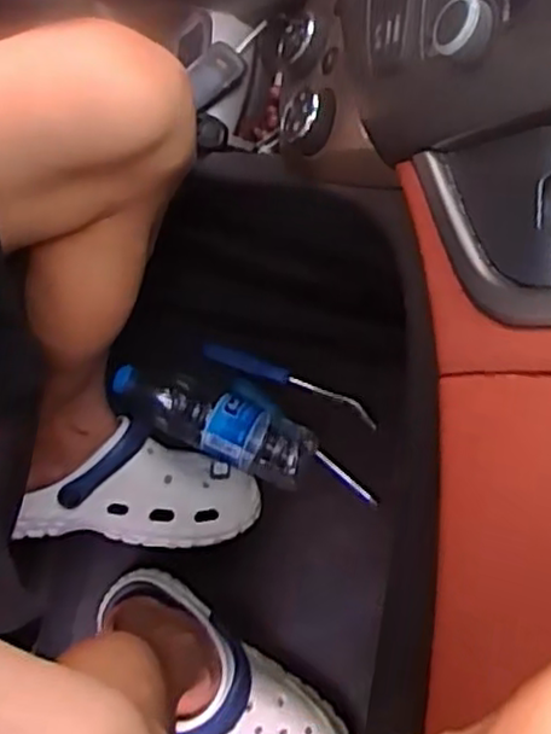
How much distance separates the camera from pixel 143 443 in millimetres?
764

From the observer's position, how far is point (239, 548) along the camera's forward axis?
33.39 inches

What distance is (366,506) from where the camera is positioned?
84.1 centimetres

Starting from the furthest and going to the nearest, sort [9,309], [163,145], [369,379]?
[369,379] > [9,309] > [163,145]

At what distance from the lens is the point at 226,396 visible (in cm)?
81.0

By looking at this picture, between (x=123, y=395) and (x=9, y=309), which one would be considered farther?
(x=123, y=395)

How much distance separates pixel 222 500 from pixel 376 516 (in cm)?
16.3

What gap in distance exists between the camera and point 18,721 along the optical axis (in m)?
0.39

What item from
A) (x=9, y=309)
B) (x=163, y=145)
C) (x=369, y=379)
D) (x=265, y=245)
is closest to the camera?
(x=163, y=145)

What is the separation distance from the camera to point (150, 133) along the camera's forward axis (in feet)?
1.60

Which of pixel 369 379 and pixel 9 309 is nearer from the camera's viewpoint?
pixel 9 309

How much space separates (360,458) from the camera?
0.85m

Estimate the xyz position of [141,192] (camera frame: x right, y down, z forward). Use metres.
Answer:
(-0.090, -0.119, 0.533)

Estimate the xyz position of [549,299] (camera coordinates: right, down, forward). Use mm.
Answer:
(97, -25, 281)

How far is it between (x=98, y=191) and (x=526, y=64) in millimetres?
309

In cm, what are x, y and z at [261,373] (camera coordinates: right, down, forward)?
(-1.4, 0.2, 83.8)

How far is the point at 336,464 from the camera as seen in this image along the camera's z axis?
0.85 metres

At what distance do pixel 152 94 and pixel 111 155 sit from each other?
4.6cm

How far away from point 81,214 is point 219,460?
13.40 inches

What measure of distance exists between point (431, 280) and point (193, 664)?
435 millimetres

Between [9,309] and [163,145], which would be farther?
[9,309]

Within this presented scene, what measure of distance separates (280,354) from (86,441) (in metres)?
0.21

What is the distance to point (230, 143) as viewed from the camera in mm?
599
